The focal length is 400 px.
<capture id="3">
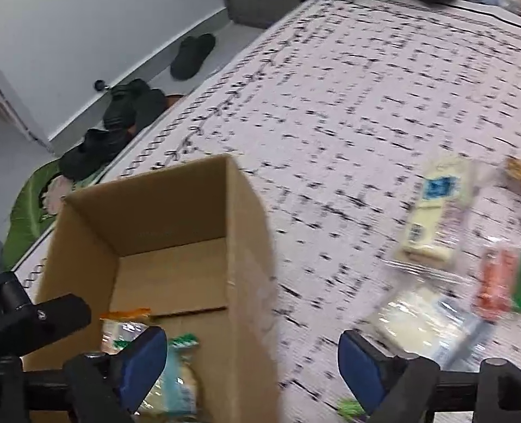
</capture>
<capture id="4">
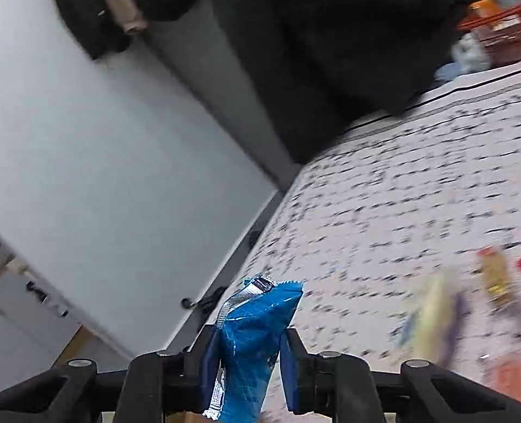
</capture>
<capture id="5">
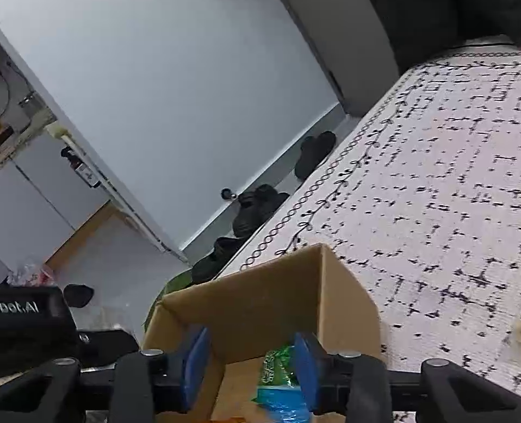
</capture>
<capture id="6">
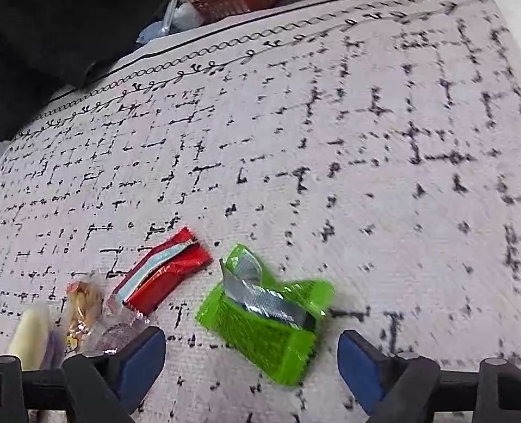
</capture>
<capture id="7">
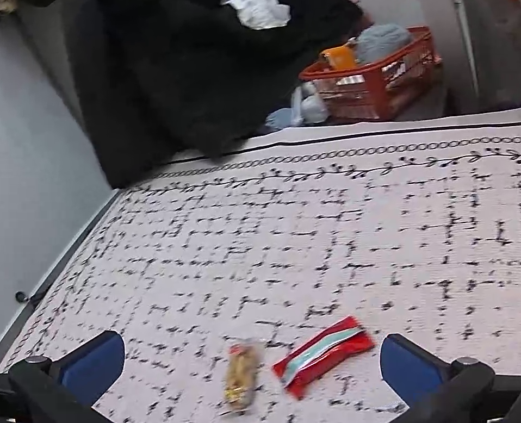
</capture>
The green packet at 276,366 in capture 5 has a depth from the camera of twenty-seven centimetres.
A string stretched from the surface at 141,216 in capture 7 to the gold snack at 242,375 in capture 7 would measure thirty-two centimetres.
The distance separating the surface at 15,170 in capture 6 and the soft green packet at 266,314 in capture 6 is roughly forty-four centimetres.
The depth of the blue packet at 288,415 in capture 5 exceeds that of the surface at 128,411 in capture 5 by twenty centimetres.
